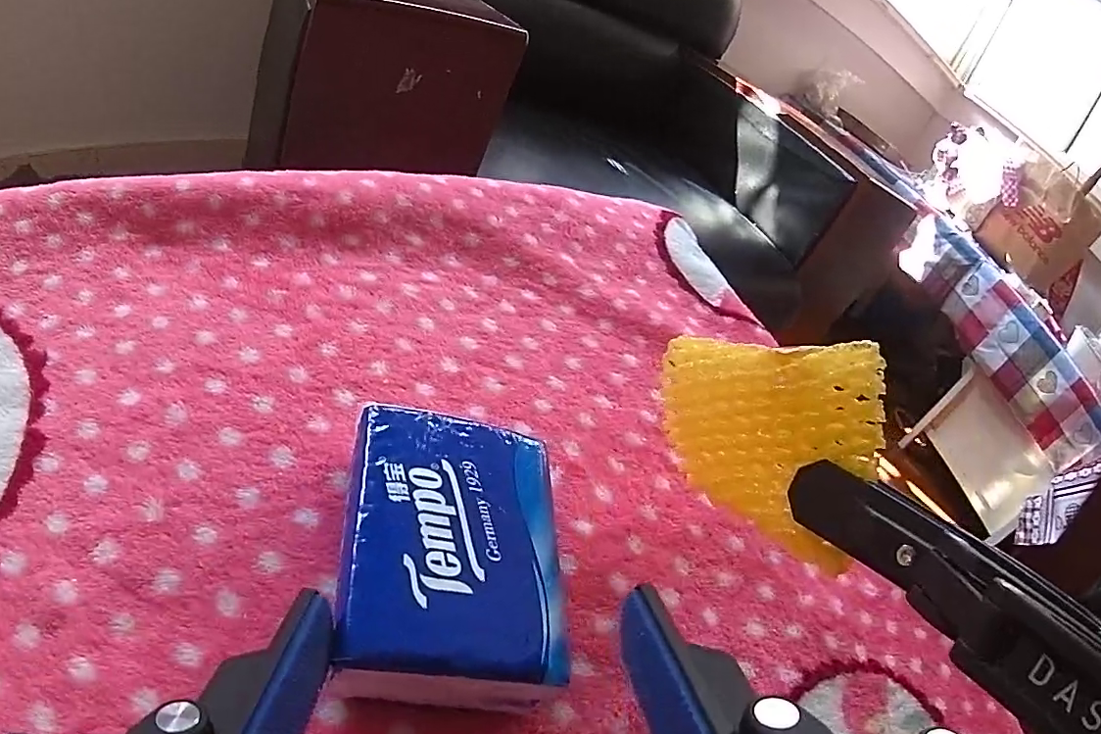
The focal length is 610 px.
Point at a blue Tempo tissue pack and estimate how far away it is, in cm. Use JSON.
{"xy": [450, 611], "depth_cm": 12.8}
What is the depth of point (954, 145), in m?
1.117
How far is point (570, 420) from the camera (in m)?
0.222
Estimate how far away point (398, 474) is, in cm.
14.7
